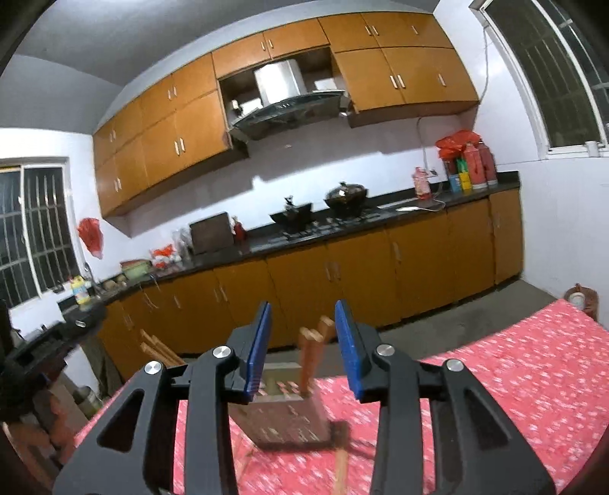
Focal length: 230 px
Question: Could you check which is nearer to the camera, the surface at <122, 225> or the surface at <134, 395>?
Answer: the surface at <134, 395>

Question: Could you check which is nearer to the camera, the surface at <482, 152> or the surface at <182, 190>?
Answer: the surface at <482, 152>

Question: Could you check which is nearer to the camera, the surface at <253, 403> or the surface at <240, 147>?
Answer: the surface at <253, 403>

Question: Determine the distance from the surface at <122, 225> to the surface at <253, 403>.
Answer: around 2.71 meters

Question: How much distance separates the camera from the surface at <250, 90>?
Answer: around 1.71 meters

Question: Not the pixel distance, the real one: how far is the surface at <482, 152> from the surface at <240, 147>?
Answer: around 1.93 meters

